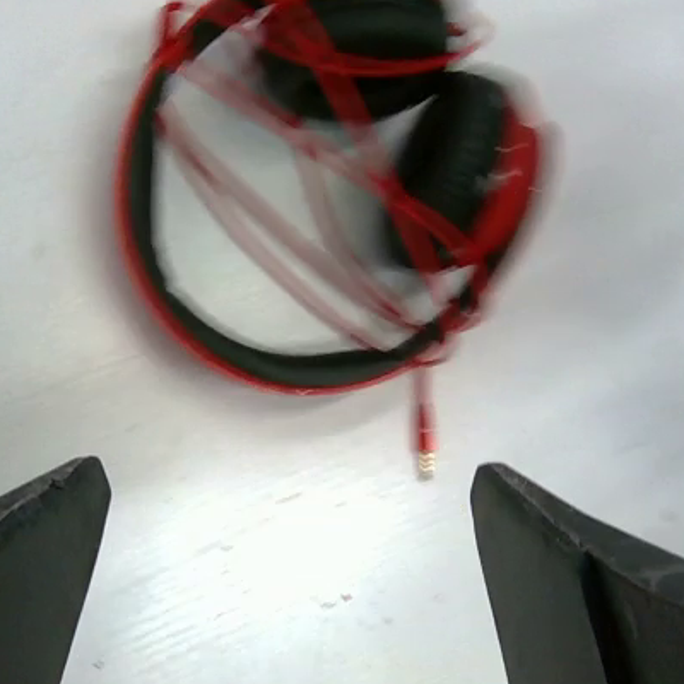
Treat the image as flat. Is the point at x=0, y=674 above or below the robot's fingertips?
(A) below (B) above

A

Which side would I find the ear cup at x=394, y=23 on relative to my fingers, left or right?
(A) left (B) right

B

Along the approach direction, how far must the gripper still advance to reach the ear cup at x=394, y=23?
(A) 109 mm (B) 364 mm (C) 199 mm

C

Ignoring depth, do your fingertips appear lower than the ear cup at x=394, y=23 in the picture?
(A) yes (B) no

A

